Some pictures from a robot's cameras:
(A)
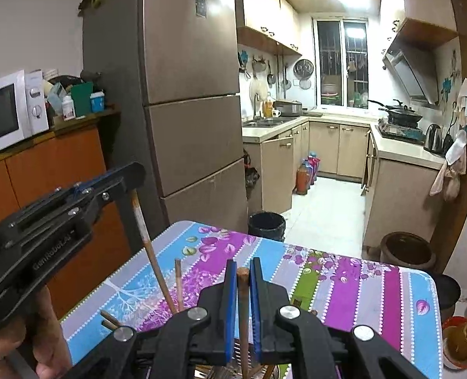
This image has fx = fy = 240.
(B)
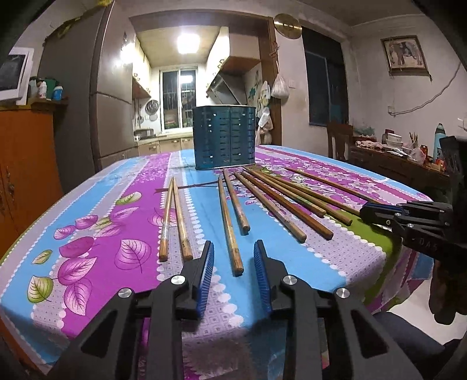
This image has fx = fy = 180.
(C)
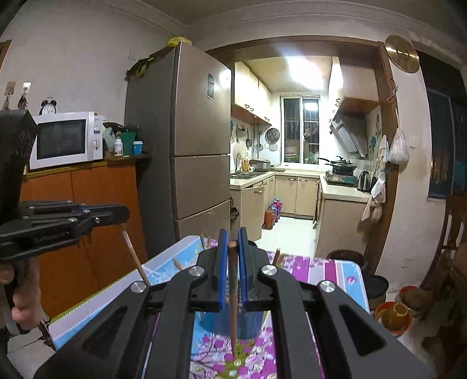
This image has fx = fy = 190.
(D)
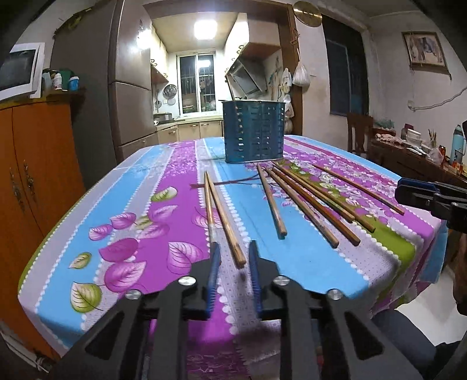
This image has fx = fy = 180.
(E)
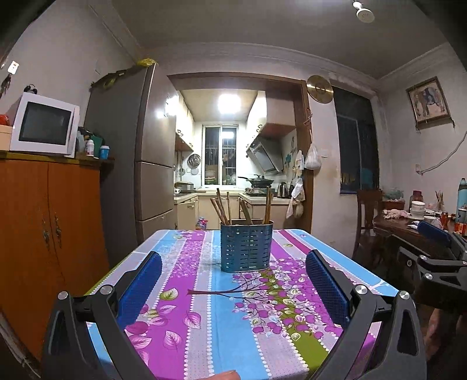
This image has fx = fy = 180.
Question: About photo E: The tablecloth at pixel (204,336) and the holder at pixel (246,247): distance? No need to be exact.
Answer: 0.3 metres.

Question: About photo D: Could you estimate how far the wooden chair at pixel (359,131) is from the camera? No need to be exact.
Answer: 1.6 metres.

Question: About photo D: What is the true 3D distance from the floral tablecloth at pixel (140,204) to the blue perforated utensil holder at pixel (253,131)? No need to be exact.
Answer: 0.3 metres.

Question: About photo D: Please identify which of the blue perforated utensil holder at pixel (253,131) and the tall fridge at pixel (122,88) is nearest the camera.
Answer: The blue perforated utensil holder.

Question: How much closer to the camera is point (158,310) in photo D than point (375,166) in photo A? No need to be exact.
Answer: 1.3 metres.

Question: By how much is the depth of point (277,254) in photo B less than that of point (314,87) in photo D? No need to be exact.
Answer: 1.2 metres.

